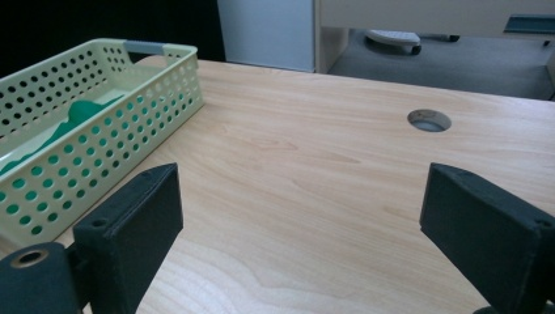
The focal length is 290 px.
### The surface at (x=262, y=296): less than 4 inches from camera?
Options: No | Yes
No

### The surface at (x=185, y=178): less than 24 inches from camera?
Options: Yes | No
Yes

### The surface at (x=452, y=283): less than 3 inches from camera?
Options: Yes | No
No

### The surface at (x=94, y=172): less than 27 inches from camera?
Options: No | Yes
Yes

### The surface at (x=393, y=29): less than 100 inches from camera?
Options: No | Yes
Yes

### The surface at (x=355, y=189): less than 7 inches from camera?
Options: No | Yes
No

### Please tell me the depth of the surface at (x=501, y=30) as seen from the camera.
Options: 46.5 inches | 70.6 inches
46.5 inches

